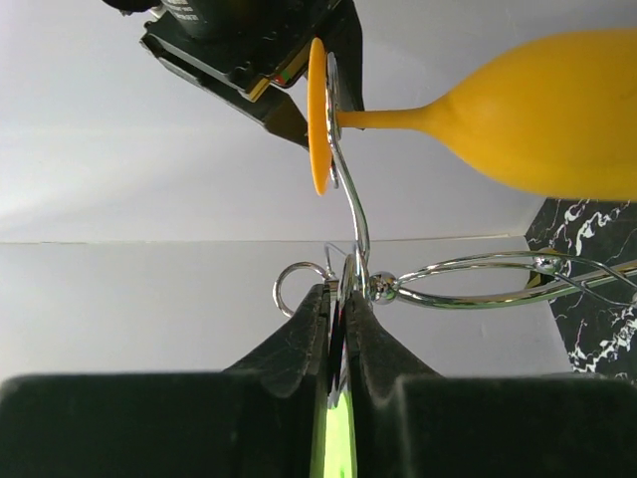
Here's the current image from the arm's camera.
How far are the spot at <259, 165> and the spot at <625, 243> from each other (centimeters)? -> 45.1
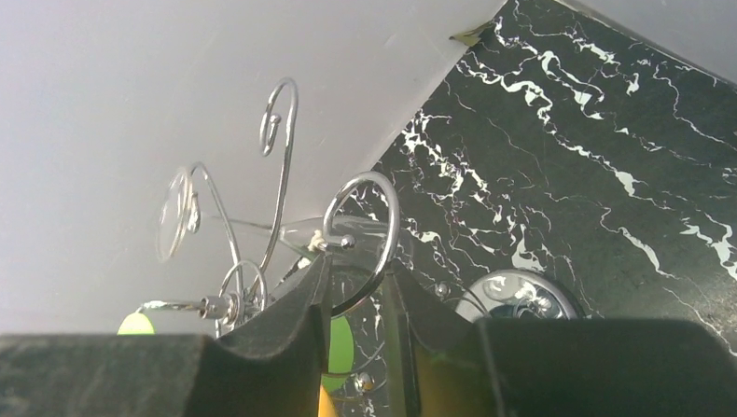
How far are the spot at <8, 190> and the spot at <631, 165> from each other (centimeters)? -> 70.1
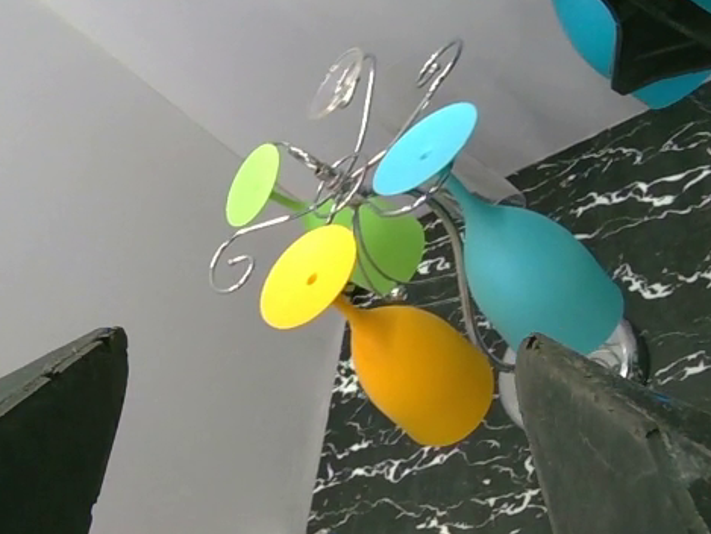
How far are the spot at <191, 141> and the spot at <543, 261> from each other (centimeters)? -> 58.9
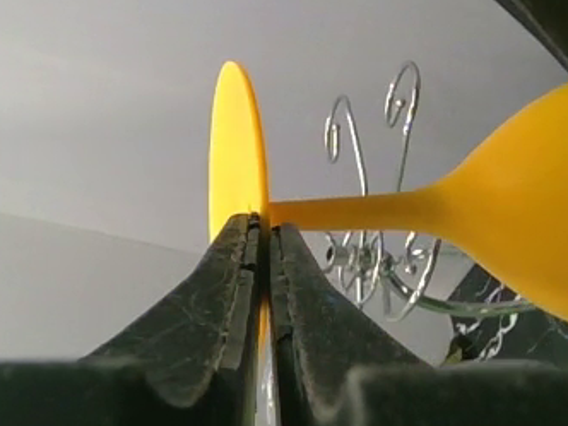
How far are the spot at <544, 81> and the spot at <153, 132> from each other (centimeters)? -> 40.3
